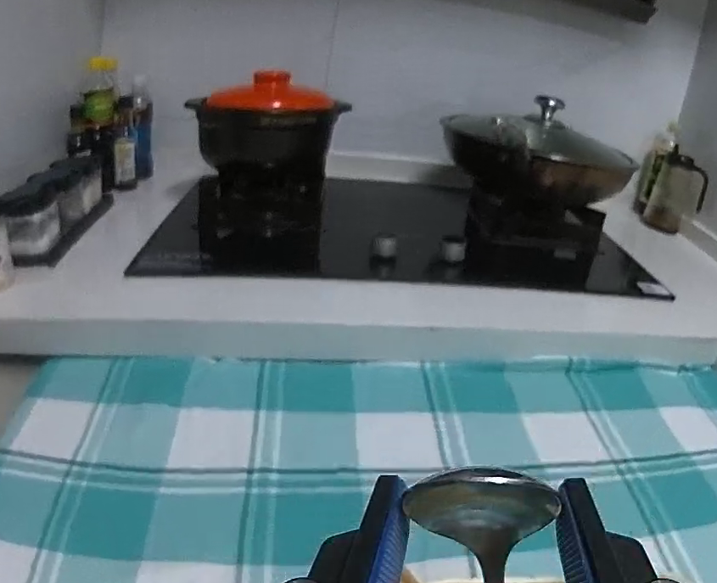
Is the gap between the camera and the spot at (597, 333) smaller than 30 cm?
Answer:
No.
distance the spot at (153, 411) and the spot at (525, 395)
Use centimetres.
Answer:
38.5 cm.
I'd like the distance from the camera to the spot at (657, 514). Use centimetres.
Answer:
37.8 cm.
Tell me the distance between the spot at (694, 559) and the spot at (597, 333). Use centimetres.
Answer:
29.1 cm.
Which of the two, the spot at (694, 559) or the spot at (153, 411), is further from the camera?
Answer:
The spot at (153, 411).
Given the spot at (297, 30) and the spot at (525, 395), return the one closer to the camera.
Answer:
The spot at (525, 395).
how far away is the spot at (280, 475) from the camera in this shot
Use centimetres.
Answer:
41.7 cm.
